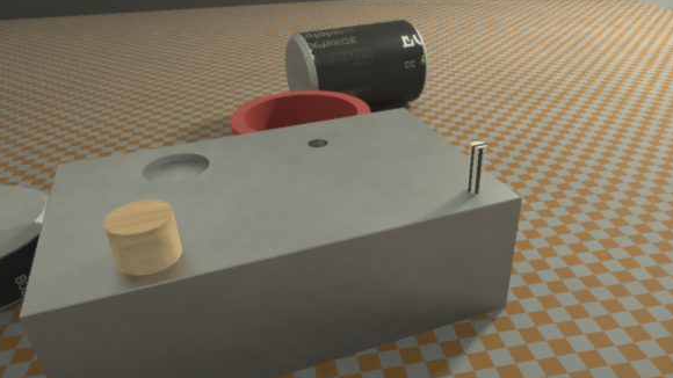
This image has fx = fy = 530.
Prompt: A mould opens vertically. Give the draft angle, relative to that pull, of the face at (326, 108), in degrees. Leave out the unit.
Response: 0

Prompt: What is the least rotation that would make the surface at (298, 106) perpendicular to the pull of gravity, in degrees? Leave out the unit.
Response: 90

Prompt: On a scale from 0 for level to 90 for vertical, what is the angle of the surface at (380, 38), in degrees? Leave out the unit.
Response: 35

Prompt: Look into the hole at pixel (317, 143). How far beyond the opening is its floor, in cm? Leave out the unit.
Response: 0.4

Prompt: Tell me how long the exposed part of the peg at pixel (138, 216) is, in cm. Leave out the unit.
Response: 1.7

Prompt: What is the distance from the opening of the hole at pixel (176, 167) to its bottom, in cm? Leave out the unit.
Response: 0.4

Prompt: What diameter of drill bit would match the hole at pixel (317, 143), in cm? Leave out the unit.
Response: 1.1

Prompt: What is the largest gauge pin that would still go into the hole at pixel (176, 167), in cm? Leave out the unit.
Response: 3.2

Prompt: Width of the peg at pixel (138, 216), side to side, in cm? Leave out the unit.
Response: 2.3

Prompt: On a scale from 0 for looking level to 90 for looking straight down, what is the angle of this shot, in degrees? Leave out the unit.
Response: 29

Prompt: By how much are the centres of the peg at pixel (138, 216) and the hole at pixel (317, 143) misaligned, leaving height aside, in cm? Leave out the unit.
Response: 11.2

